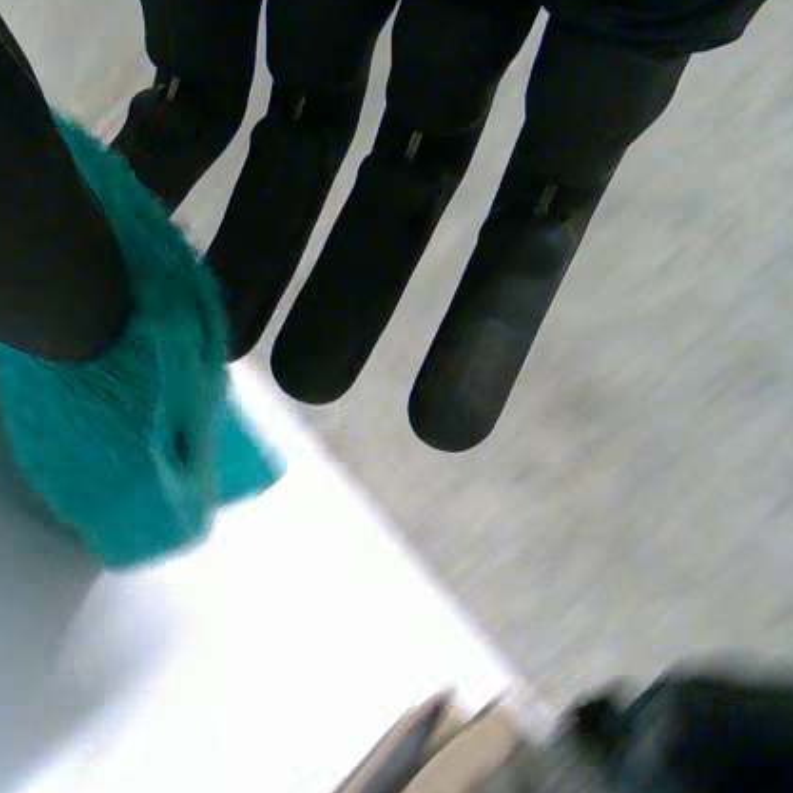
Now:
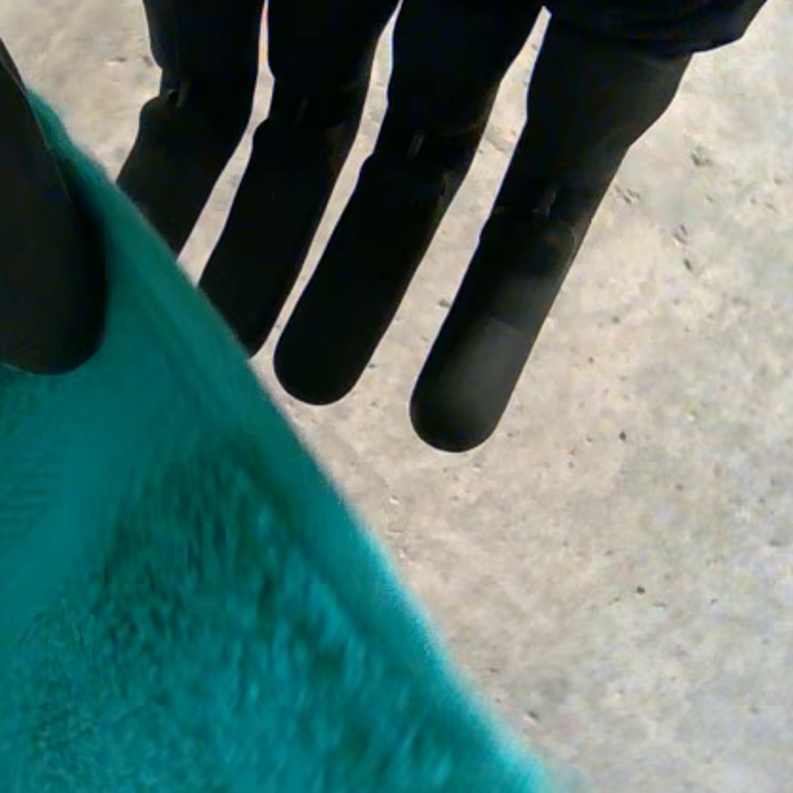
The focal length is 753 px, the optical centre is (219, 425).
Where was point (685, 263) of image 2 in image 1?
out of view
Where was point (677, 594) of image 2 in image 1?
out of view
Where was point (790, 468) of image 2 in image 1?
out of view
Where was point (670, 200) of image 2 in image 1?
out of view
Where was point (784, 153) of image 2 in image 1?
out of view
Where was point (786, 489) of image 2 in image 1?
out of view
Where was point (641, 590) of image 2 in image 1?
out of view
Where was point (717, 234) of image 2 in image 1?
out of view
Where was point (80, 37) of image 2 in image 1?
out of view
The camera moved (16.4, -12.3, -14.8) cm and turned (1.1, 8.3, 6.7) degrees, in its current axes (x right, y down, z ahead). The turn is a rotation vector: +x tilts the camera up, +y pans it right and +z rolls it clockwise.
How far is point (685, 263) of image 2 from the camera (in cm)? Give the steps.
Match in image 1: out of view, so can't triangulate
Depth by eye ≈ 58.7 cm
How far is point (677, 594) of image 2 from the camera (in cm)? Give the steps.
Match in image 1: out of view, so can't triangulate
Depth by eye ≈ 62.7 cm
